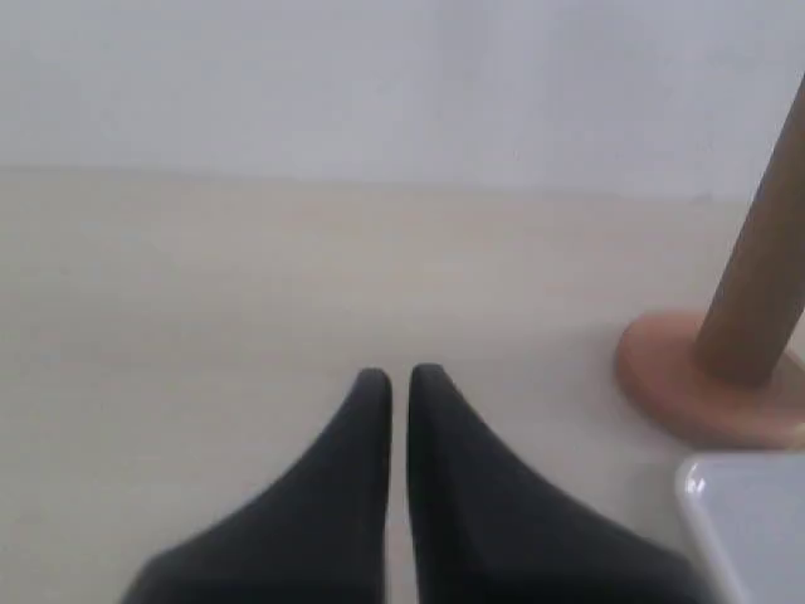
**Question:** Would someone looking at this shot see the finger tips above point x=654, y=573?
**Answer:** Yes.

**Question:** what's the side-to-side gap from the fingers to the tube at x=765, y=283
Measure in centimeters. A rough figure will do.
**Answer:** 22 cm to the right.

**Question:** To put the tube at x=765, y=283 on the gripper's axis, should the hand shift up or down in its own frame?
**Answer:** Down.

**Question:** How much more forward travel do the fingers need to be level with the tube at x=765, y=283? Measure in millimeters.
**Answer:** 247 mm.

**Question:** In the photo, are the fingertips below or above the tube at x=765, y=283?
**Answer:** Below.

